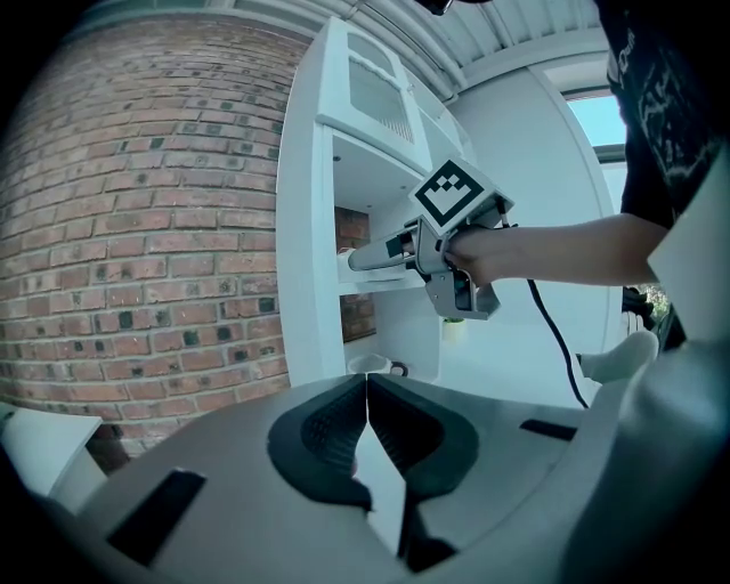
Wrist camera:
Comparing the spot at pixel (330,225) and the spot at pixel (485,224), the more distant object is the spot at pixel (330,225).
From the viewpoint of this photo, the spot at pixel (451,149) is 57.6cm away.
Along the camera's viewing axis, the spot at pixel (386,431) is 8.3cm out.
